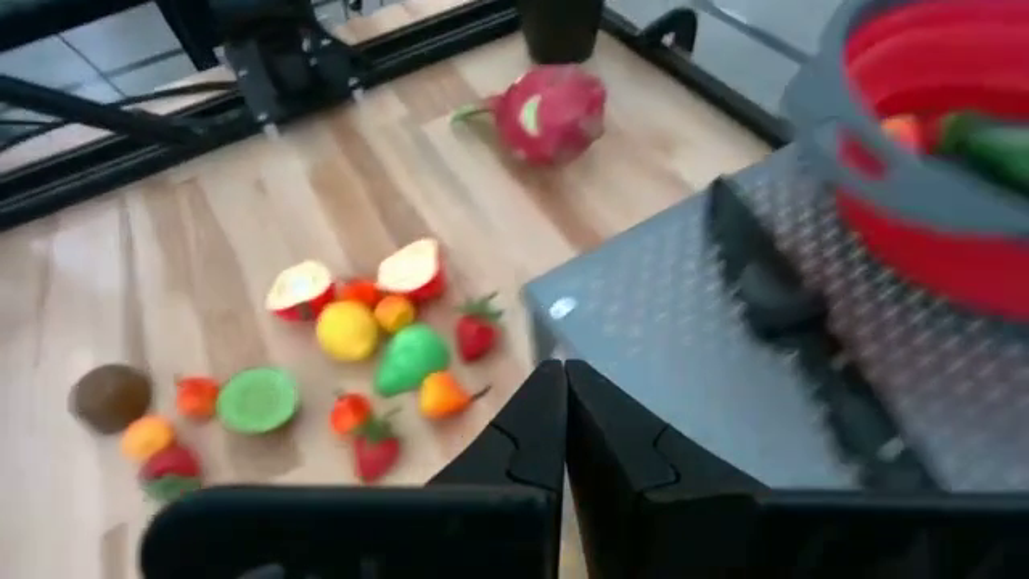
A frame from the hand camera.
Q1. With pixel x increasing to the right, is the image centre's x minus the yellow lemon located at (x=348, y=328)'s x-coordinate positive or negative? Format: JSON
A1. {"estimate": "positive"}

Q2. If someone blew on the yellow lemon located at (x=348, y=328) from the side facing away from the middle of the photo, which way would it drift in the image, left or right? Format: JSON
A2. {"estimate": "right"}

